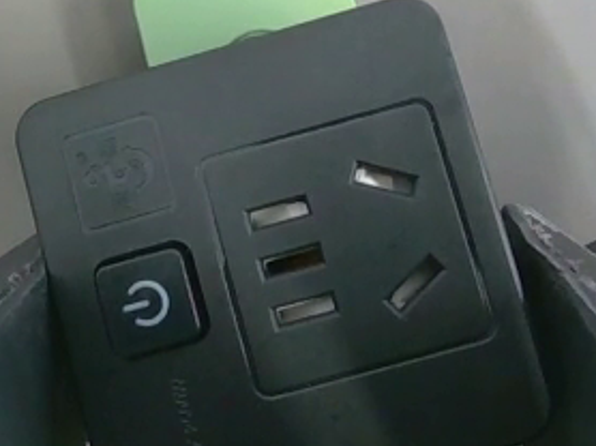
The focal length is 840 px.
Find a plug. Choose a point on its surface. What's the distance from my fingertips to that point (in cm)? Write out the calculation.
Where the fingertips would meet: at (303, 227), depth ≈ 14.9 cm
Plug: at (284, 288), depth ≈ 10.6 cm
Ahead = object depth − fingertip depth = 10.6 − 14.9 = -4.3 cm
Right of the fingertips ≈ -0.3 cm
Down from the fingertips ≈ 0.2 cm
Distance = √(ahead² + right² + down²) = √((-4.3)² + (-0.3)² + 0.2²) = 4.3 cm
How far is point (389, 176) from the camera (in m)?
0.109
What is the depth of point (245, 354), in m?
0.106
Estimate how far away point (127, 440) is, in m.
0.105
